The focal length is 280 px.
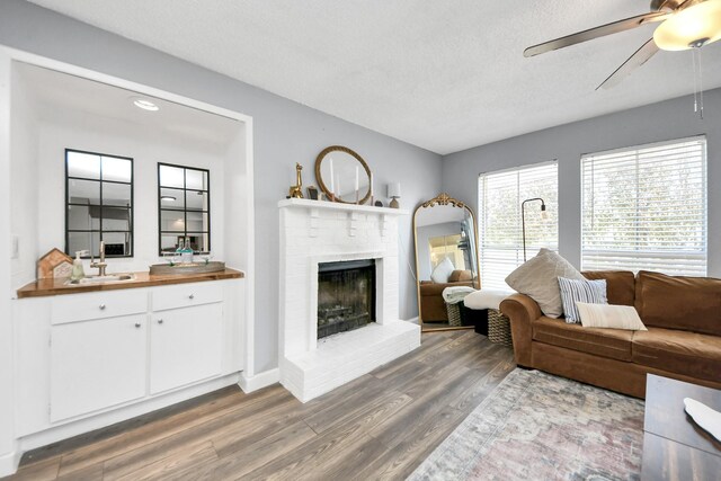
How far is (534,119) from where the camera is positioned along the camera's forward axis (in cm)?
319

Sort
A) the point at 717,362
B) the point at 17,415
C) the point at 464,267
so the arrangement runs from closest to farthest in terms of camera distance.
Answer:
1. the point at 17,415
2. the point at 717,362
3. the point at 464,267

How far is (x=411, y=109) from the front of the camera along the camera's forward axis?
290 cm

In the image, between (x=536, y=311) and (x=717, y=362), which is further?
(x=536, y=311)

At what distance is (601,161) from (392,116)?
95.4 inches

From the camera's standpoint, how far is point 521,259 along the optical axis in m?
3.75

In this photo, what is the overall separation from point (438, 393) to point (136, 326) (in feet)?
7.66

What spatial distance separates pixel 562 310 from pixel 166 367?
11.4 ft

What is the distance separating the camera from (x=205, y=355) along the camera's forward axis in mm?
2229

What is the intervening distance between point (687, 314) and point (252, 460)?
3585 millimetres

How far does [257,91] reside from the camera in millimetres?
2434

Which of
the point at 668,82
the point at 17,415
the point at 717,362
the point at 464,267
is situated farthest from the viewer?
the point at 464,267

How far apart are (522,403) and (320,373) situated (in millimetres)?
1577

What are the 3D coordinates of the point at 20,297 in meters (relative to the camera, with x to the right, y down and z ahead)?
(-1.92, 0.32, 1.56)

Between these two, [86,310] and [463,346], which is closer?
[86,310]

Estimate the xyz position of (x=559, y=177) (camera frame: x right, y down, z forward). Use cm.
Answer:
(244, -77, 338)

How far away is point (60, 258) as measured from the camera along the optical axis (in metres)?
2.03

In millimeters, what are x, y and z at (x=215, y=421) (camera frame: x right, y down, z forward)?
(-1019, 1277, 1939)

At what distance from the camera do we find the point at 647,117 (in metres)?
2.85

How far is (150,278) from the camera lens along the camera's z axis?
6.83 feet

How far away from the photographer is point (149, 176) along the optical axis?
8.14ft

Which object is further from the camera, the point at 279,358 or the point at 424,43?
the point at 279,358

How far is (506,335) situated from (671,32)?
113 inches
